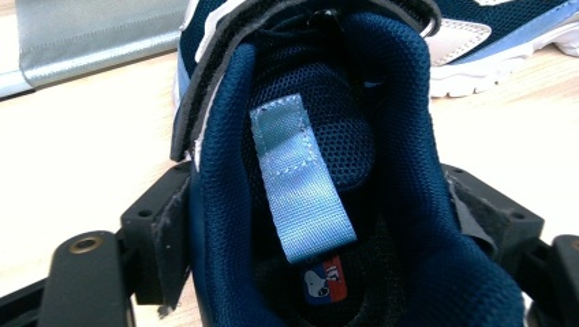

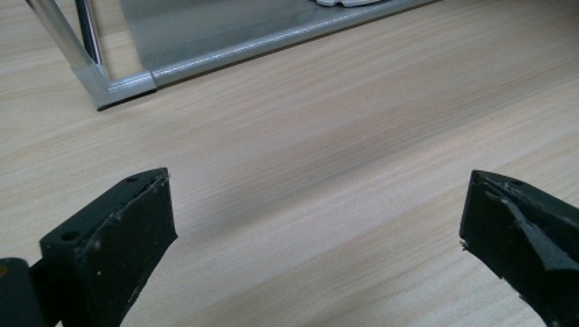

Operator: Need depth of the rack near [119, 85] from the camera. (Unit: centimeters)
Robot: 17.0cm
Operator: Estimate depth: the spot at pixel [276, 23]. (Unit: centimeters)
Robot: 20.8cm
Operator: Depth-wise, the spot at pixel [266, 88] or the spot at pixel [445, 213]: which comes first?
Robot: the spot at pixel [445, 213]
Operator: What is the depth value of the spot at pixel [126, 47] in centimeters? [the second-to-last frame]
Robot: 17.9cm
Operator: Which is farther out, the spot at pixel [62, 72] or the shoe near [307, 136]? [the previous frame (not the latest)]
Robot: the spot at pixel [62, 72]
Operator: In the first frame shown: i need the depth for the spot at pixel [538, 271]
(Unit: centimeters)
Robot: 6.3cm
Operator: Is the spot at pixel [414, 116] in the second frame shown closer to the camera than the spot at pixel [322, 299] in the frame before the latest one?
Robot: nope
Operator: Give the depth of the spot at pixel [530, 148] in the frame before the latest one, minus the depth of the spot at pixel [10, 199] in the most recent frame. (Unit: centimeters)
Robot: 2.6cm
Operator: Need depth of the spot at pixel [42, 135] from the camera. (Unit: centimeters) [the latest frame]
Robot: 16.4cm
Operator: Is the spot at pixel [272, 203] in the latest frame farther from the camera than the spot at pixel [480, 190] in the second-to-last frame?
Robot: yep
